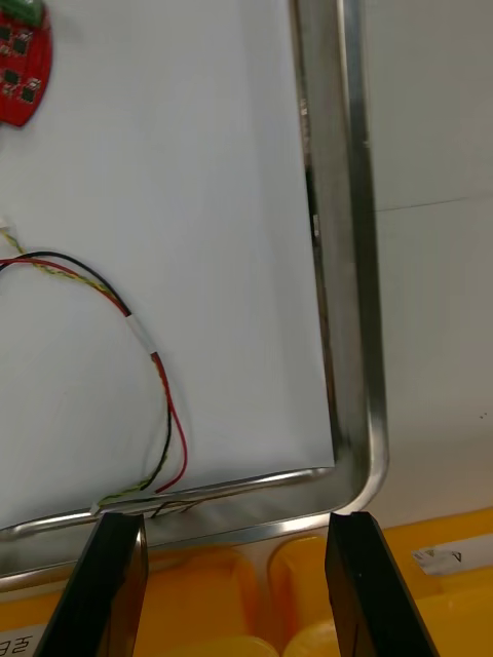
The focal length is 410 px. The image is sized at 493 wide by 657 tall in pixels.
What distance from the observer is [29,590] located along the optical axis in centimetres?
25.5

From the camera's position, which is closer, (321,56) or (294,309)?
(321,56)

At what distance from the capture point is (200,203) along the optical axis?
20.8cm

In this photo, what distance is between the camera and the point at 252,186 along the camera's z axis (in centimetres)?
20.9

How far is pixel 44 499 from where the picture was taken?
0.240 m

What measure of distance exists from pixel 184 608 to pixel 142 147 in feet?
0.825

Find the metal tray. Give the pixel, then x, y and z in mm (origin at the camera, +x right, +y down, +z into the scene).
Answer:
[348,308], at (57, -10, 209)

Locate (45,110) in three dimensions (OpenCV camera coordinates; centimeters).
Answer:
(-9.1, -10.3, 18.9)

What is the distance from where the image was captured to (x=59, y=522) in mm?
240

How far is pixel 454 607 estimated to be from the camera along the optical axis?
21.4 cm

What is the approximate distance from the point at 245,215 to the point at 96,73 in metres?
0.096

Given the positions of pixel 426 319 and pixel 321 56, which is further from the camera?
pixel 426 319

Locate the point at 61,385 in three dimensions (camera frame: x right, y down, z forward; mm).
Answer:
(-98, 32, 224)

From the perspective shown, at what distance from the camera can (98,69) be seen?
0.187 meters

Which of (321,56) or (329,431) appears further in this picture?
(329,431)

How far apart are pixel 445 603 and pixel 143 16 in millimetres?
329

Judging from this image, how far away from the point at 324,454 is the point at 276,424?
37 mm

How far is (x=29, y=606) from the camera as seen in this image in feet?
0.822

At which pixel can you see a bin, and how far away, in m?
(236, 606), 0.228 m
